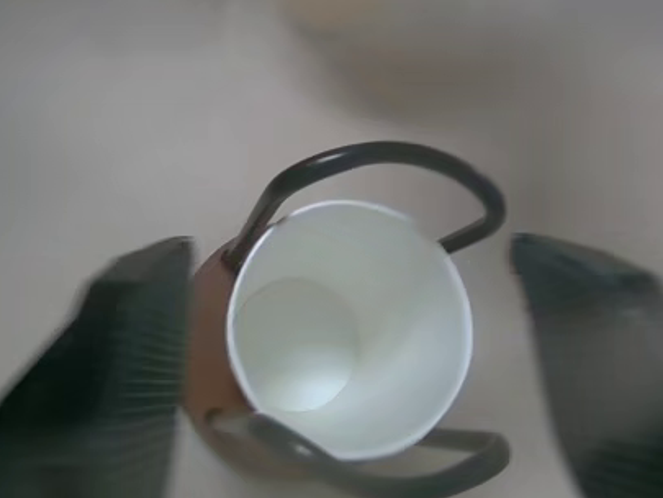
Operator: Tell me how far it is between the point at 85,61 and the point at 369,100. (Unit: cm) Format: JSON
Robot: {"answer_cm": 13.4}
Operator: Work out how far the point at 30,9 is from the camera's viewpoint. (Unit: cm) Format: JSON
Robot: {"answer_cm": 27.8}
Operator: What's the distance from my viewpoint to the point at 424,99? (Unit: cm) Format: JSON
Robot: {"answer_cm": 32.3}
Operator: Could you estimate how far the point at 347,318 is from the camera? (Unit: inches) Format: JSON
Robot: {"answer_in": 11.1}
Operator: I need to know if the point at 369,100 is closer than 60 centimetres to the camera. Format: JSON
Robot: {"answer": true}
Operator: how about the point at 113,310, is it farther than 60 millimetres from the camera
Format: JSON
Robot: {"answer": true}
